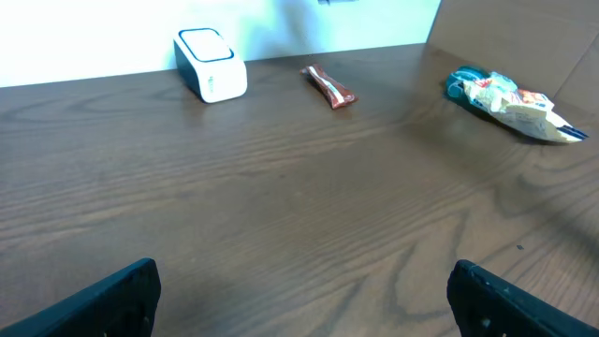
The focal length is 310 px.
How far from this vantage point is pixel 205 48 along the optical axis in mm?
505

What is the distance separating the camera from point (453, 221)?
1.257 ft

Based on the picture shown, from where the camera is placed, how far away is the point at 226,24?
60.6cm

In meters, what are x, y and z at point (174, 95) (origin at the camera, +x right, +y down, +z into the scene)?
(-0.218, -0.125, 0.518)

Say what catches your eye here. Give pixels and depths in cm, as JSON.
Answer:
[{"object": "bench", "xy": [281, 187], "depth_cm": 38.4}]

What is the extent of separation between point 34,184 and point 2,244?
8.0cm

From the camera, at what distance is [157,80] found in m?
0.55

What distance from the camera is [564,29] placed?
0.72m

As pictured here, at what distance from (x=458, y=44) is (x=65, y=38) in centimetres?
97.8

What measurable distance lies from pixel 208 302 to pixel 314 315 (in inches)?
3.68

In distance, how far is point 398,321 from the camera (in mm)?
273

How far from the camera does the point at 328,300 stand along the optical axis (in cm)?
27.9

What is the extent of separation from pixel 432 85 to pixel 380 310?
0.62 meters

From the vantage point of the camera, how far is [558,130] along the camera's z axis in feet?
1.74

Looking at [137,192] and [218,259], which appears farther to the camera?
[137,192]

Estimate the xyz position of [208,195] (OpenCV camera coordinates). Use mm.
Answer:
(-110, 31, 356)

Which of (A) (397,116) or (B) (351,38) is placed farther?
(B) (351,38)
